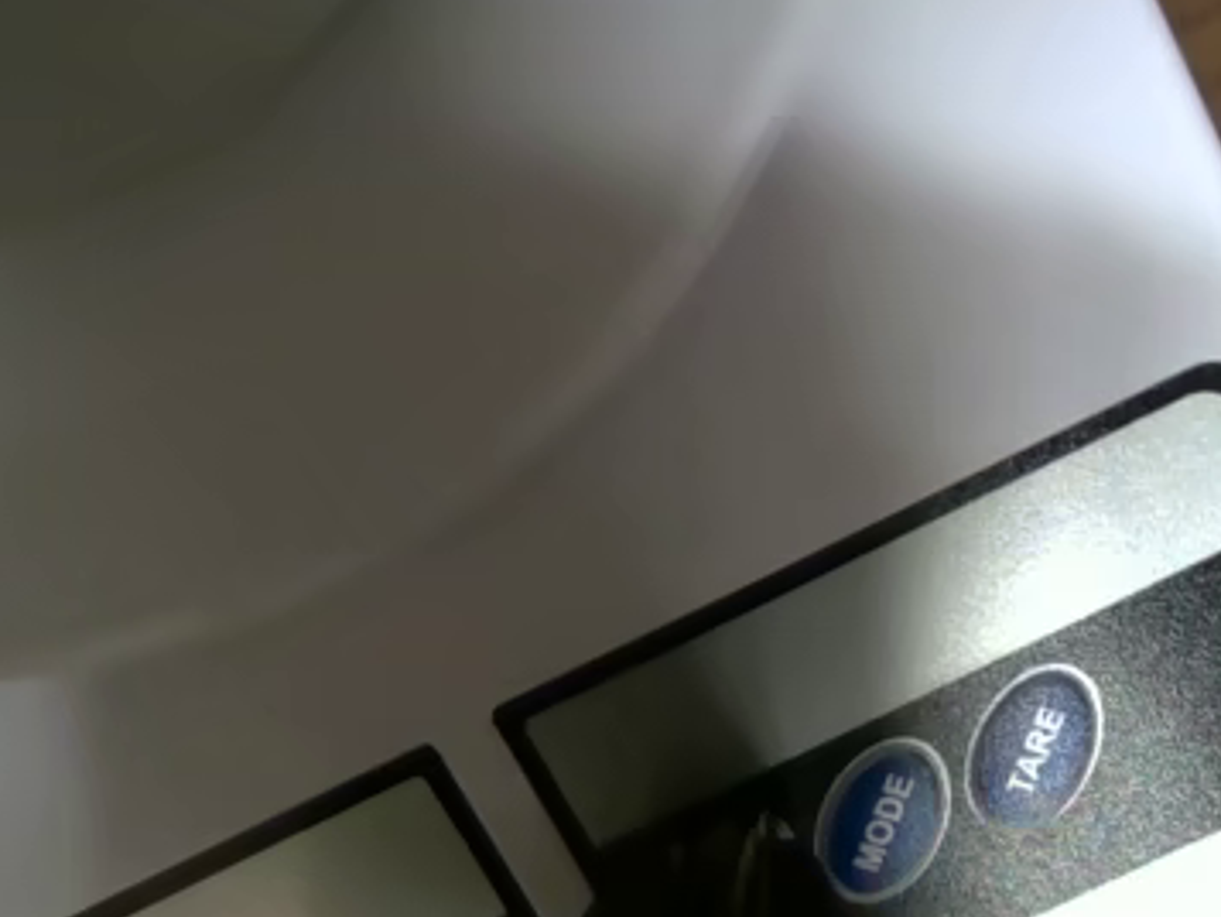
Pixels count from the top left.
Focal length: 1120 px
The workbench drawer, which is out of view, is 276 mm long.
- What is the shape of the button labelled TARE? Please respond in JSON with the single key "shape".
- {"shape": "oval"}
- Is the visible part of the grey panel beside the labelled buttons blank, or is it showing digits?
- Blank
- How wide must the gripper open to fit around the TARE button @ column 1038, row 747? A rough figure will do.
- ~0.01 meters
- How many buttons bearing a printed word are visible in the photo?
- Two
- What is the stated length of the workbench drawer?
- 276 mm
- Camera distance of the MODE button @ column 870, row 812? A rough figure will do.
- ~0.10 meters
